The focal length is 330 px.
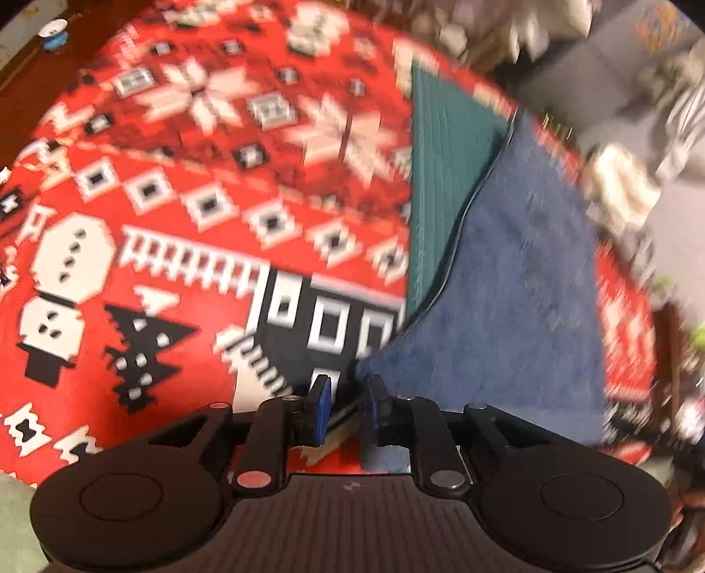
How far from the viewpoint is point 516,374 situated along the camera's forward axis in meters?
0.245

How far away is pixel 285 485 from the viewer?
0.058m

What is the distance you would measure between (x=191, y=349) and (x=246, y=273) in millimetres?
57

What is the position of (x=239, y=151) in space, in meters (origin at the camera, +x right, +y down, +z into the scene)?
(-0.080, -0.111, 0.205)

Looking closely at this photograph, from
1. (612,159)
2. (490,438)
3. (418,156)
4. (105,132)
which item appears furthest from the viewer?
(612,159)

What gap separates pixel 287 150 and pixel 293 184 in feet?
0.104

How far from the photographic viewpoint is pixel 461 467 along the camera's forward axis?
63mm

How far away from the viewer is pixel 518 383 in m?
0.244

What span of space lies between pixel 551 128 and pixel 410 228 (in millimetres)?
1655

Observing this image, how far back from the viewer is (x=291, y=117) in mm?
228

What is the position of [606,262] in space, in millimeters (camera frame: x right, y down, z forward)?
(410, -73, 406)

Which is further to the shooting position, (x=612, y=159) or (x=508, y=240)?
(x=612, y=159)

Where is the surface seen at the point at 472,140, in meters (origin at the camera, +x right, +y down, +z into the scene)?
(0.134, -0.186, 0.314)

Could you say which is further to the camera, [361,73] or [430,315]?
[361,73]

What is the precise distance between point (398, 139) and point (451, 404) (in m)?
0.226

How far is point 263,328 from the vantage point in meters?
0.189

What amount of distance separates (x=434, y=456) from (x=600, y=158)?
57.2cm

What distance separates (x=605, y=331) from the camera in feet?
1.179

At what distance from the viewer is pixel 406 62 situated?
0.311m

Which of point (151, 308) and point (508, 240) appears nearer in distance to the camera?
point (151, 308)

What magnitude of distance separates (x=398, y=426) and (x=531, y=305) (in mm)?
239

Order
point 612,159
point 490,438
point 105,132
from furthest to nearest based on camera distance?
point 612,159 > point 105,132 > point 490,438

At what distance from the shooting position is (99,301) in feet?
0.492
